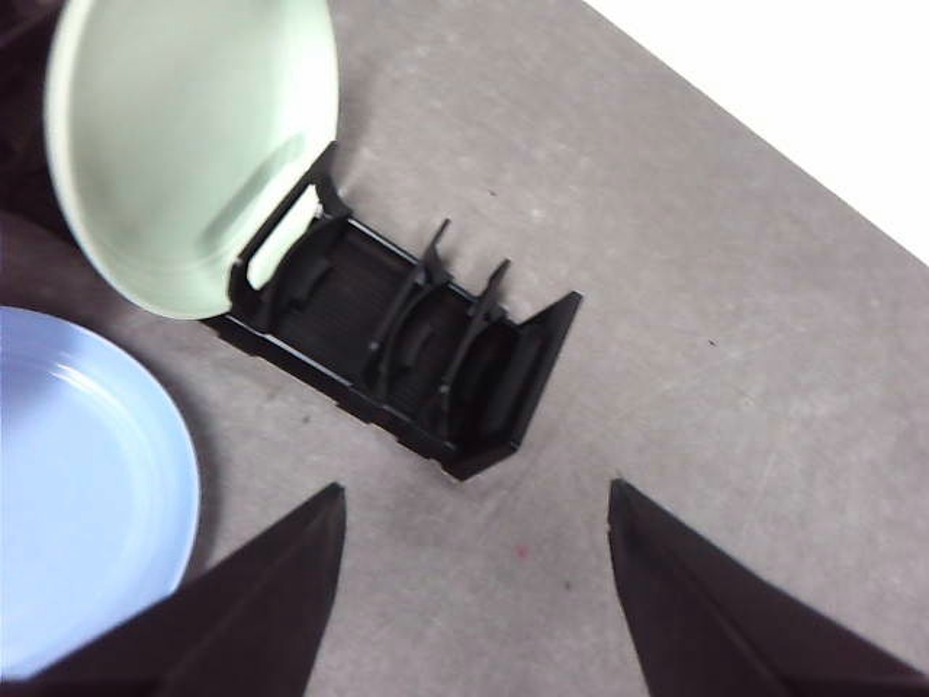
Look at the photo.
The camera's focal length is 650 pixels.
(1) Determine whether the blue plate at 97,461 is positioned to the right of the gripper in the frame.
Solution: Nope
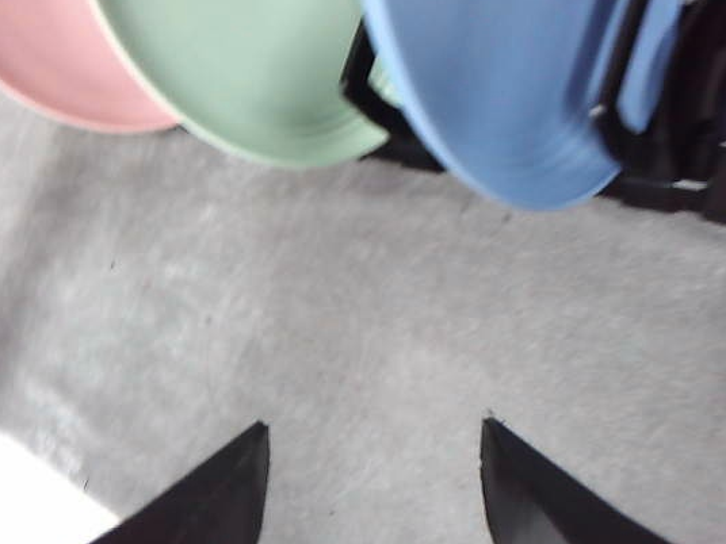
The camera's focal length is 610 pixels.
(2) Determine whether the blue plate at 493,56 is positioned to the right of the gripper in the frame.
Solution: Yep
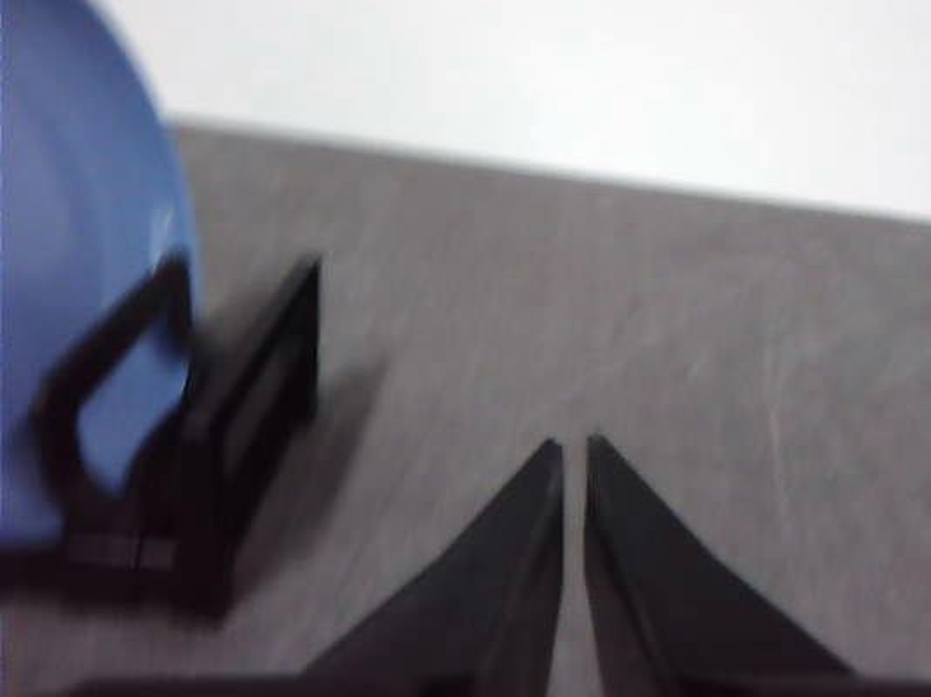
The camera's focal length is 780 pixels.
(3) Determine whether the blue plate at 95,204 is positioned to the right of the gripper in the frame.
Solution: Nope
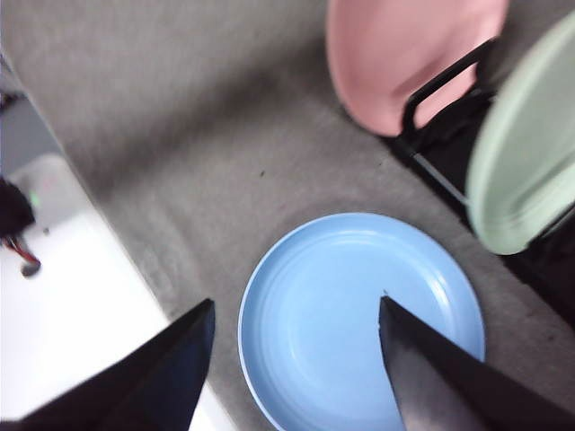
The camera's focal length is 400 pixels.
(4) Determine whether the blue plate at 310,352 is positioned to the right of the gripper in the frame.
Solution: Yep
